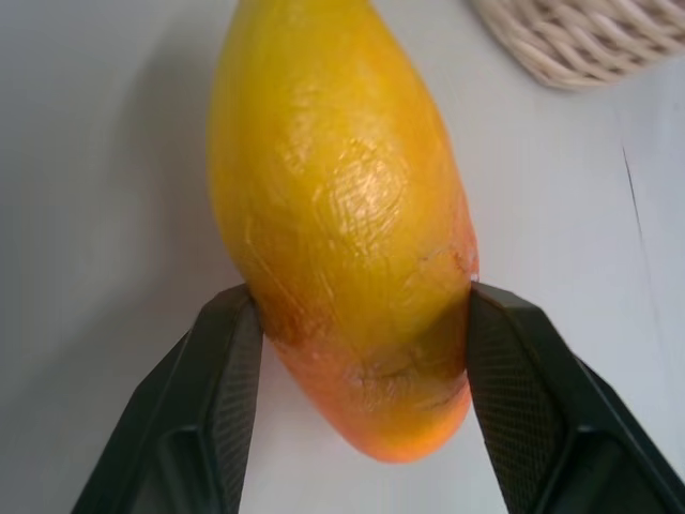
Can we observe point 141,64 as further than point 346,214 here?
Yes

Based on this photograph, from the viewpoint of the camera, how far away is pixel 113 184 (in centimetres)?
10.8

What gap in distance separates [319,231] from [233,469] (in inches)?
1.62

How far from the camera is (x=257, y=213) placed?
0.229 feet

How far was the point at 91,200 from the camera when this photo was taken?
0.10m

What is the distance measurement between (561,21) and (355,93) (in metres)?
0.17

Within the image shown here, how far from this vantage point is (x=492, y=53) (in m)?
0.22

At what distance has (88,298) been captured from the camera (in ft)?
0.33

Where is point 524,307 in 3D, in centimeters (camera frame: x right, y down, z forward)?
(3.3, 0.9, 7.4)

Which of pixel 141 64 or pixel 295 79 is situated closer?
pixel 295 79

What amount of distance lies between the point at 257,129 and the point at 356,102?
16 millimetres

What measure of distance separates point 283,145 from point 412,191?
0.02 m

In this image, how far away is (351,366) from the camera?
81 millimetres

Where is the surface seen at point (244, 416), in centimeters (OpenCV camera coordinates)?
(-1.5, 2.8, 7.2)

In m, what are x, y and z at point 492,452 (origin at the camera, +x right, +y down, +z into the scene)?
(0.029, 0.036, 0.077)

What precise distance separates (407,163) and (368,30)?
2.3 centimetres

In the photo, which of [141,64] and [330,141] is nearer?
[330,141]

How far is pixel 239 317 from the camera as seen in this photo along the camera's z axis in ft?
0.23

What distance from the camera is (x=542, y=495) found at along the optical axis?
6.3 centimetres

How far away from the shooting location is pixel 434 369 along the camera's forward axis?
0.09 meters
